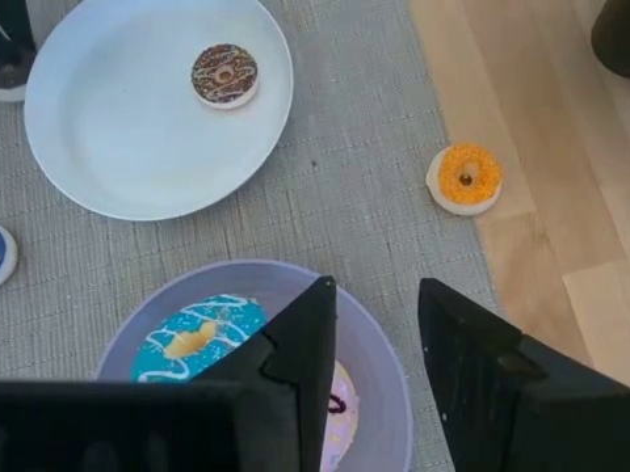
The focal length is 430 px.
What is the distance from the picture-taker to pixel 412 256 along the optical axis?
298mm

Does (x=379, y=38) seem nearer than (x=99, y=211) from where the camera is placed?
No

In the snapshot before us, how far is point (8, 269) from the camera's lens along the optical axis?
0.315 m

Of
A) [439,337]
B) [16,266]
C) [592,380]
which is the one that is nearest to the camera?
[592,380]

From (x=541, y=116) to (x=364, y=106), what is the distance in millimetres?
134

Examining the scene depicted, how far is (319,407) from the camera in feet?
0.266

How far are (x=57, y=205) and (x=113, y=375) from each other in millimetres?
142

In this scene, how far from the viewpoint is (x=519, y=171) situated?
30.4 centimetres

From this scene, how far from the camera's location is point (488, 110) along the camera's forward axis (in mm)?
316

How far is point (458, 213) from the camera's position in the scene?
294 mm

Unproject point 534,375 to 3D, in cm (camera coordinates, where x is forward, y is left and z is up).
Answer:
(6.0, -3.2, -2.0)

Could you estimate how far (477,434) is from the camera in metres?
0.071

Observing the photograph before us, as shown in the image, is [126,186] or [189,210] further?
[126,186]

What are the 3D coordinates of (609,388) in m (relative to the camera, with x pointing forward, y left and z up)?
(0.057, -0.041, -0.022)

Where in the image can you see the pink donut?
(340,391)

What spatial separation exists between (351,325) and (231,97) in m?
0.185

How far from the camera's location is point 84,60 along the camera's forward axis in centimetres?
34.6

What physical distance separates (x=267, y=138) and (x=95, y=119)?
13.9 centimetres
